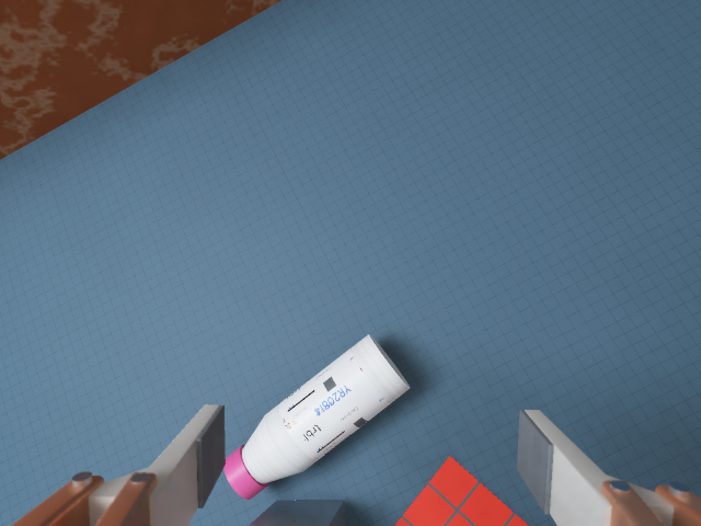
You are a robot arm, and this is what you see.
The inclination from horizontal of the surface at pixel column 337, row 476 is 0 deg.
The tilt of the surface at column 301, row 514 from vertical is 0 deg.
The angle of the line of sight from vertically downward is 15 deg.
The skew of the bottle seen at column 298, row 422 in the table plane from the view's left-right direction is 37 deg.
